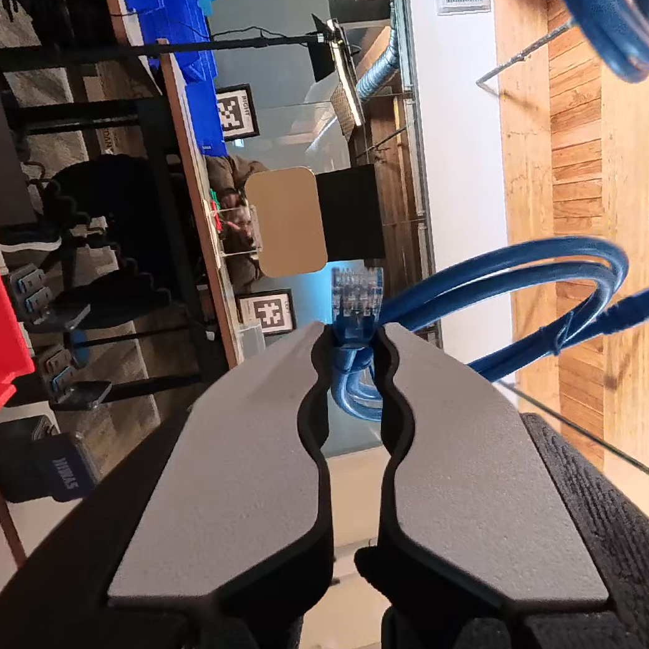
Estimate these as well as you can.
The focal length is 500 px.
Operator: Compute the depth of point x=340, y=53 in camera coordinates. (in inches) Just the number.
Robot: 62.8
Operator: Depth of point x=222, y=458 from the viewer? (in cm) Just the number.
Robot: 8.5
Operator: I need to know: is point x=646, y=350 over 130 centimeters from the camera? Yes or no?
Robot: Yes.
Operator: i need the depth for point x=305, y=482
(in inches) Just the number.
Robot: 3.1
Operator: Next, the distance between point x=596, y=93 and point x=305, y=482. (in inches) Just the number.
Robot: 161.2
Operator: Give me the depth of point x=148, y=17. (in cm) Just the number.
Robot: 186.7
